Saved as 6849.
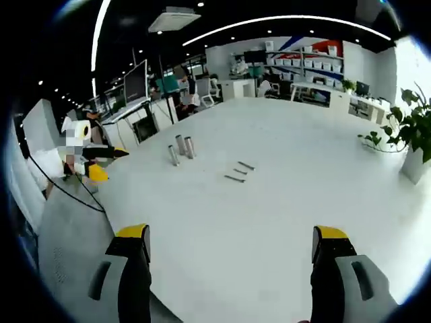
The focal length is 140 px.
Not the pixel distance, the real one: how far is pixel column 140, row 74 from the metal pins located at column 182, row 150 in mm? around 615 millimeters
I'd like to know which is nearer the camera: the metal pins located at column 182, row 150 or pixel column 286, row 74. the metal pins located at column 182, row 150
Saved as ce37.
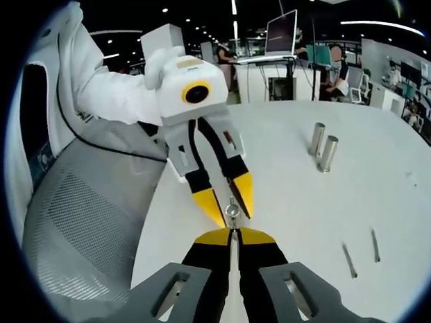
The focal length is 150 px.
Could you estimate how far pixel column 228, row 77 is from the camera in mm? around 2970 millimeters
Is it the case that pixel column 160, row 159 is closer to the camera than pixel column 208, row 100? no
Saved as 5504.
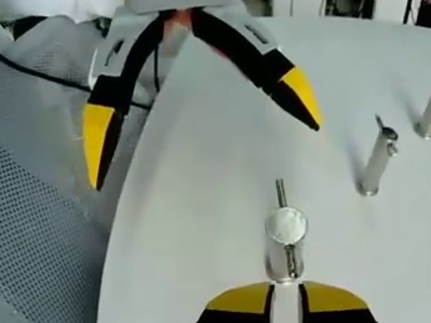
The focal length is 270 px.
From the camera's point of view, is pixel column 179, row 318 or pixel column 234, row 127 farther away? pixel column 234, row 127
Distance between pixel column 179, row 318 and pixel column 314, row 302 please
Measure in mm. around 106 millimeters
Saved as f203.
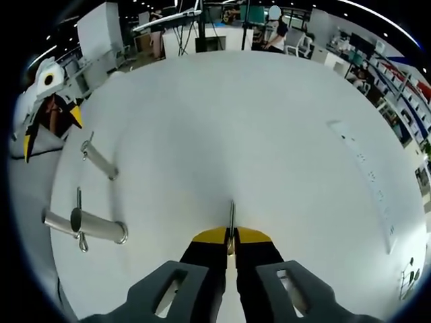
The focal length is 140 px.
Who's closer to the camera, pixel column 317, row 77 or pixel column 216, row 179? pixel column 216, row 179
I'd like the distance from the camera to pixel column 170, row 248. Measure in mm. around 110 millimeters
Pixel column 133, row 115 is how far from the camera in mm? around 206 millimeters
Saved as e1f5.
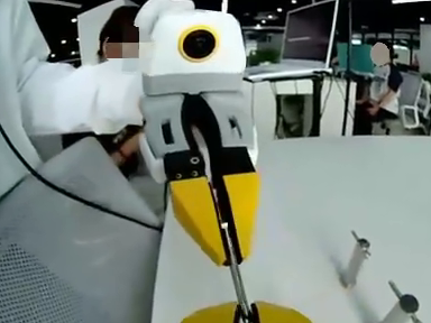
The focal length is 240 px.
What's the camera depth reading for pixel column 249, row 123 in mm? around 168 millimeters
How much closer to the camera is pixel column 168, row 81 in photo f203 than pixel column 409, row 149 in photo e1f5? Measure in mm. 238 millimeters
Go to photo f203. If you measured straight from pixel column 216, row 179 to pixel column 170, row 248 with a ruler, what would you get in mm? around 85 millimeters
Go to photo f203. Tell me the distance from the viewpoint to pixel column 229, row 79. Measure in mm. around 269 millimeters
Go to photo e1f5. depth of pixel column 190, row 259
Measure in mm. around 273 millimeters
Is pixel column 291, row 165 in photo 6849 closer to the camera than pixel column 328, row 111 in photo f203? no
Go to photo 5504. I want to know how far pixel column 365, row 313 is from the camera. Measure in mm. around 69 millimeters
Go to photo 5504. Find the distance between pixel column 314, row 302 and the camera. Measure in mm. around 84 millimeters
